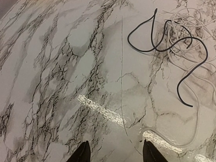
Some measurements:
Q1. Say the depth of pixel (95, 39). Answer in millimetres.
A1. 202 millimetres

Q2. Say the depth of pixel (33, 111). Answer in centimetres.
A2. 17.7 centimetres

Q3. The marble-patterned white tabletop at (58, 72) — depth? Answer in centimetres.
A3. 19.3 centimetres

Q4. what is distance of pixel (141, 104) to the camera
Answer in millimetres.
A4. 155 millimetres

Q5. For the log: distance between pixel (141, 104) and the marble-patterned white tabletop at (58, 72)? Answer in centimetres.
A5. 12.8 centimetres

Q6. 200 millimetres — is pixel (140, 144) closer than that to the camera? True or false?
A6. true

